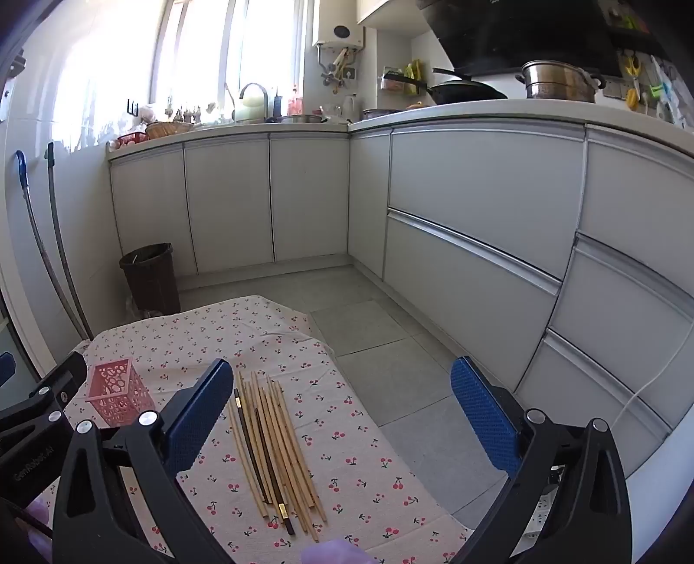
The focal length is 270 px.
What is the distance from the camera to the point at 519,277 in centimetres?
52.1

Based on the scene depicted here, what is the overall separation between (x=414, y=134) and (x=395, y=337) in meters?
0.716

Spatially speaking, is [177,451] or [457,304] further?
[457,304]

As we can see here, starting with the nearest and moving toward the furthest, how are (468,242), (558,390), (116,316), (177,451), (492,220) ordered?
1. (177,451)
2. (558,390)
3. (492,220)
4. (468,242)
5. (116,316)

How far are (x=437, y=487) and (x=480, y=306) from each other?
480mm

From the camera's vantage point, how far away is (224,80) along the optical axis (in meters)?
1.281

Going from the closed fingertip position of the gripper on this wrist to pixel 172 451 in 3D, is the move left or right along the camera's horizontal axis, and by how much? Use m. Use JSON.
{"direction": "left", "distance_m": 0.048}

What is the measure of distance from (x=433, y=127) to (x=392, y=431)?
86.3cm

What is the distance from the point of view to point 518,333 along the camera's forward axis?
1.773ft

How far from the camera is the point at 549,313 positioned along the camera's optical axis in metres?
0.451

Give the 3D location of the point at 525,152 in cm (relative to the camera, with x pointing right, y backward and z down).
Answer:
(40.0, -42.6, -29.2)

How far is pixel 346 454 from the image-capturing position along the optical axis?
29.4 cm

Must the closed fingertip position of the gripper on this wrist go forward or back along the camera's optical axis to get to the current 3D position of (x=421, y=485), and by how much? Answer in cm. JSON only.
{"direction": "forward", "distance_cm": 11.7}

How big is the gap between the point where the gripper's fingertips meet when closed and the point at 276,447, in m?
0.255

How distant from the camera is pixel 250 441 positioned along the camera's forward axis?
0.302 meters

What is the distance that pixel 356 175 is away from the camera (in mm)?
1212

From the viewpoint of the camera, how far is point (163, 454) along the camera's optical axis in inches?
1.94

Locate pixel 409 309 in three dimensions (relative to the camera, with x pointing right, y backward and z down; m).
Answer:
(0.275, -1.073, 0.094)

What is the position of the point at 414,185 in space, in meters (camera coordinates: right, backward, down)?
(0.242, -0.836, -0.341)

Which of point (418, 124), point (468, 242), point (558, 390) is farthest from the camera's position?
point (418, 124)

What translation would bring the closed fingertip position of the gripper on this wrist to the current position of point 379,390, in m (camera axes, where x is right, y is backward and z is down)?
(0.106, -0.593, 0.260)

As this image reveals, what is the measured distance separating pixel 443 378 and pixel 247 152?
120.3 cm

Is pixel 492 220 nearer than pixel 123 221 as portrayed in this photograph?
Yes

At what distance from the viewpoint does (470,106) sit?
1.651 ft

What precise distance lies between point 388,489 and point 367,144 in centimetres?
119.1

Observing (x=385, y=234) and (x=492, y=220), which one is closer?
(x=492, y=220)

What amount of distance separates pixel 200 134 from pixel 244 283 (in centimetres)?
77.8
